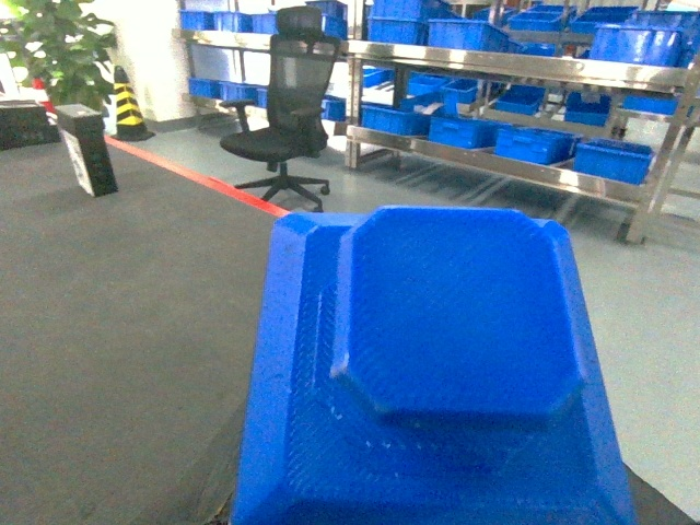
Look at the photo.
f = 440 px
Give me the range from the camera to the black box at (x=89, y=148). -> 72.6 cm
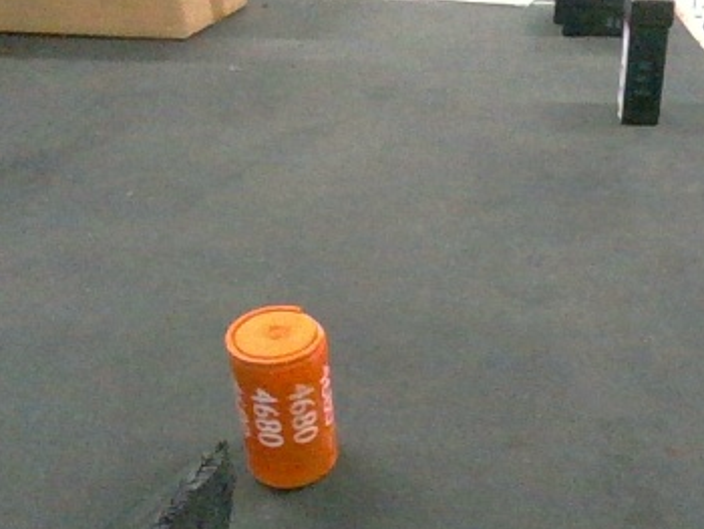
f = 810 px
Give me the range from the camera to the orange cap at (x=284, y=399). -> 36.7 cm
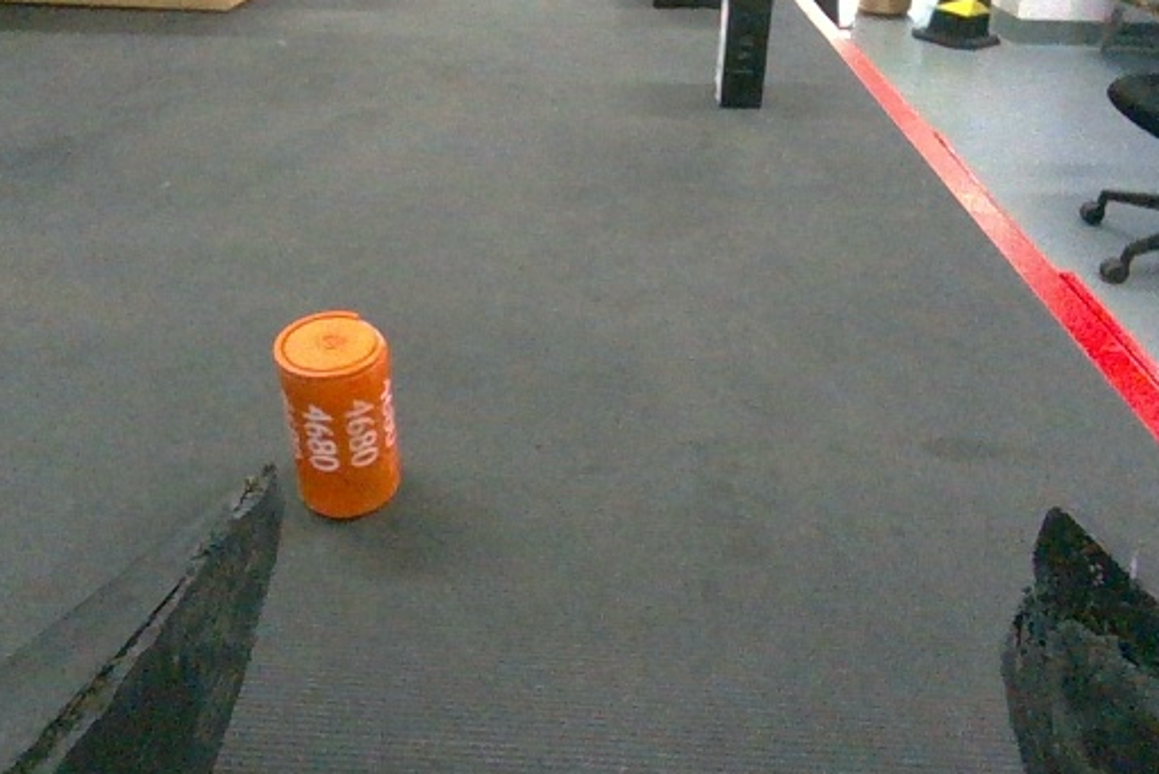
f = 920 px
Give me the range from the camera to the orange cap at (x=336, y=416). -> 36.7 cm
